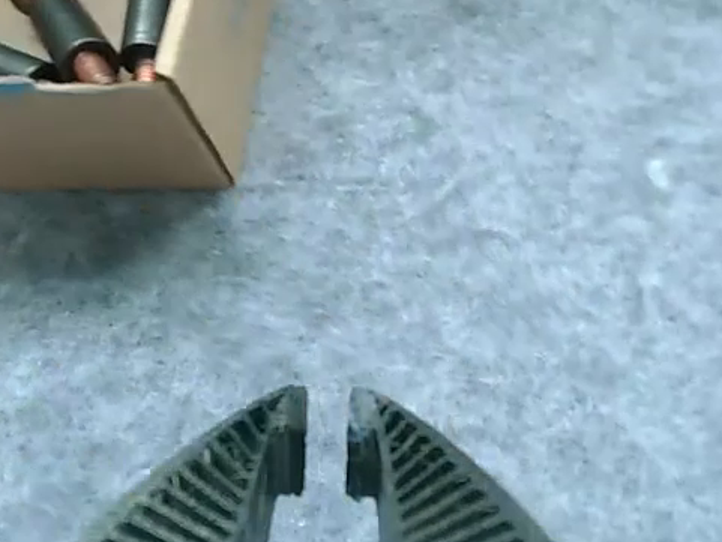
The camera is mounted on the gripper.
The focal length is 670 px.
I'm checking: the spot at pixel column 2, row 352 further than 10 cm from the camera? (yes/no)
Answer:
yes
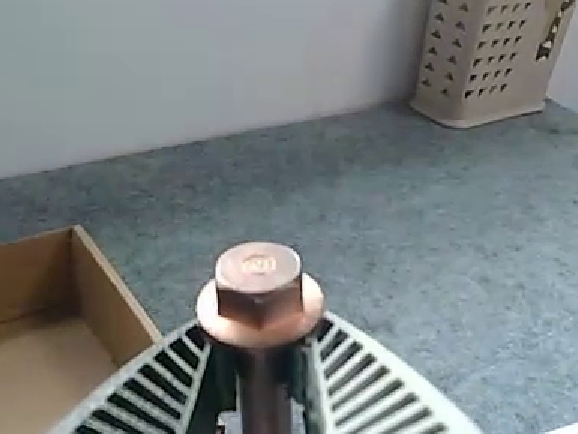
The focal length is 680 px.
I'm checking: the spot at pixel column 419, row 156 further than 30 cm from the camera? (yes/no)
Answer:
yes
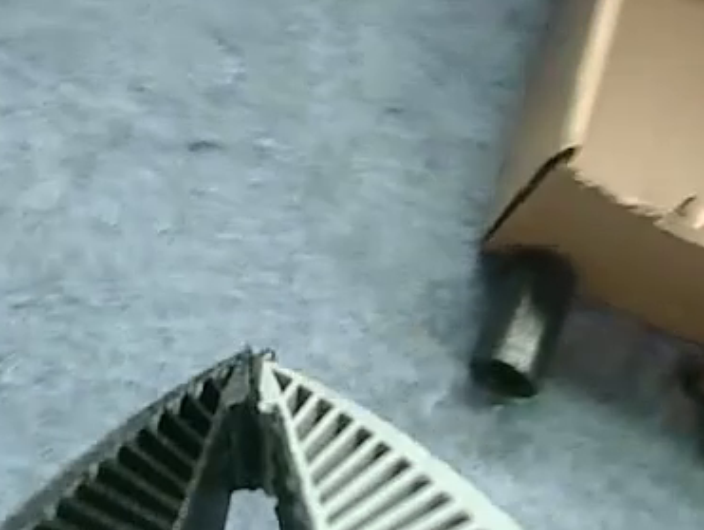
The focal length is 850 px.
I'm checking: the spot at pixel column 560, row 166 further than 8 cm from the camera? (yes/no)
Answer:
yes
